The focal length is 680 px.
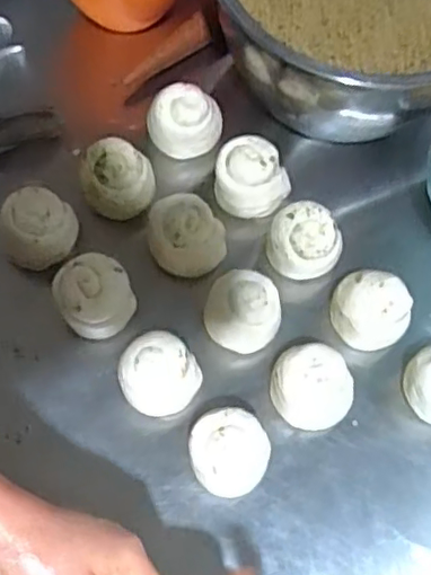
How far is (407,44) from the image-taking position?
56.4 centimetres

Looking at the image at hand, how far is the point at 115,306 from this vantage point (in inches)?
20.26

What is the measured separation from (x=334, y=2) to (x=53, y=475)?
43.7cm

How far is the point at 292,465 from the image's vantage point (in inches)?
20.33

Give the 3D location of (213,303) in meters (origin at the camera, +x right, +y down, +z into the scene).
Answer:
(-0.001, 0.015, 0.531)

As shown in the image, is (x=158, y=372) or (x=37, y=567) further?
(x=158, y=372)

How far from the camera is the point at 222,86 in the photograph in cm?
71.4

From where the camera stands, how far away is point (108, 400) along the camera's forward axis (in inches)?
20.90

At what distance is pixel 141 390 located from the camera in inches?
19.77

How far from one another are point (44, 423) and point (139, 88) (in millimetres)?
332

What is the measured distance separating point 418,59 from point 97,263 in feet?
0.99

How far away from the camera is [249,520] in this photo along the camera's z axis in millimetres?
495

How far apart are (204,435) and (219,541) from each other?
86 millimetres

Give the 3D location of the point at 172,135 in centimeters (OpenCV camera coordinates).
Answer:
(-3.8, -12.7, 60.0)

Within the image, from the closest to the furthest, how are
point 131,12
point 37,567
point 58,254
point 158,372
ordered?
point 37,567 → point 158,372 → point 58,254 → point 131,12

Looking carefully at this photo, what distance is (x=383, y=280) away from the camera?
531 mm

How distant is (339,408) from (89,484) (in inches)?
7.83

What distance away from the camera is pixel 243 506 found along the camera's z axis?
500 mm

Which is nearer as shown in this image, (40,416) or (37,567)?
(37,567)

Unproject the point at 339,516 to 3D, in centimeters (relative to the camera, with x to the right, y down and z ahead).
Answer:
(9.5, 17.7, 50.4)

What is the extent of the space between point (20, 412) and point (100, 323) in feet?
0.31

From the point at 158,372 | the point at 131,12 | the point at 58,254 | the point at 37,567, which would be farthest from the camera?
the point at 131,12
